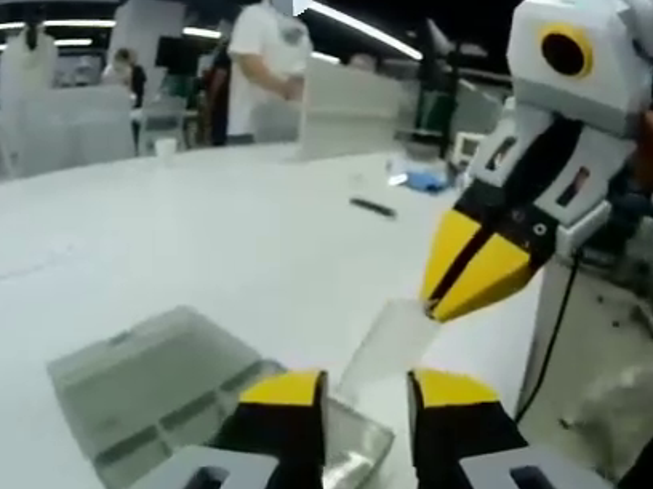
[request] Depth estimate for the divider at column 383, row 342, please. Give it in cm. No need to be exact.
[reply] About 14 cm.
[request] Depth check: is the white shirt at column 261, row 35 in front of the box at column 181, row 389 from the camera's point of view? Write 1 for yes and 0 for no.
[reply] 0
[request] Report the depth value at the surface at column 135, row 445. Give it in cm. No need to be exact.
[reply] About 16 cm.
